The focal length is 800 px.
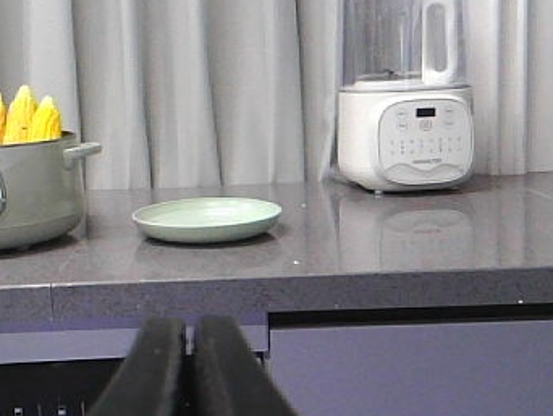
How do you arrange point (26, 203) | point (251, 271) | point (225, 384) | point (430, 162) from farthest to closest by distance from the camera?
point (430, 162)
point (26, 203)
point (251, 271)
point (225, 384)

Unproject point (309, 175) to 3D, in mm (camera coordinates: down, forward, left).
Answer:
(-59, 1485, -60)

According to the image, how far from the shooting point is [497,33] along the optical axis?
4.775 feet

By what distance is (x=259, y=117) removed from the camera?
1457 millimetres

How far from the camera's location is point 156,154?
1456mm

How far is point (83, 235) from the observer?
1.056 meters

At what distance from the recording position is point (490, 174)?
1.504m

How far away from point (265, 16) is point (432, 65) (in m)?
0.305

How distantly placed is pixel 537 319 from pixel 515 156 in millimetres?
660

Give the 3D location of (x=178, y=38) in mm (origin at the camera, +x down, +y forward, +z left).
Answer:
(-303, 1417, 173)

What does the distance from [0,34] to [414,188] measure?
75.7 centimetres

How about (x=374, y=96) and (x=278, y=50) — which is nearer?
(x=374, y=96)

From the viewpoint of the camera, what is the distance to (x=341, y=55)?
1.433m

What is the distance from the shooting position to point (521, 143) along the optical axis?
149.5 centimetres

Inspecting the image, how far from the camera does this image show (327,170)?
1.476 metres

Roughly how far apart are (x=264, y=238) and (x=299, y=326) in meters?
0.170

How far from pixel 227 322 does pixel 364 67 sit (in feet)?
4.314

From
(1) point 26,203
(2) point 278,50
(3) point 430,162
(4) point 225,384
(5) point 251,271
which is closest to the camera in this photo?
(4) point 225,384

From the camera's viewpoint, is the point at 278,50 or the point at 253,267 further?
the point at 278,50

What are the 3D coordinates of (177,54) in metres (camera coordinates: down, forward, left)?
(-0.275, 1.426, 0.177)

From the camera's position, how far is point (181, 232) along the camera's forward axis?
96.6cm

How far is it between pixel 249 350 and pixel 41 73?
137.2 centimetres

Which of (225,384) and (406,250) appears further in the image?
(406,250)
